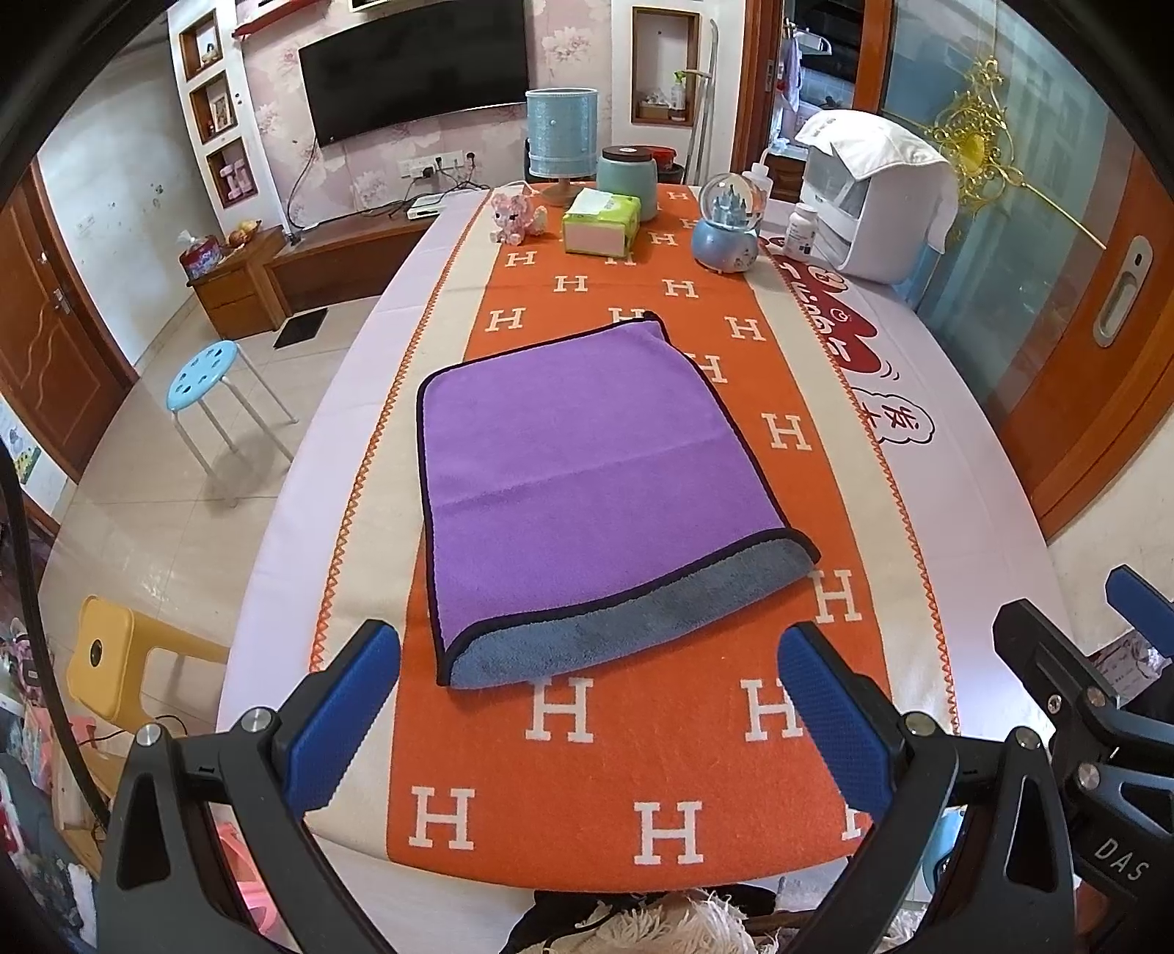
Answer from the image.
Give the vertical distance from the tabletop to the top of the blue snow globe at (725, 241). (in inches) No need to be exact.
6
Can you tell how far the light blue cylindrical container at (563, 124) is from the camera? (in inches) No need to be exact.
24
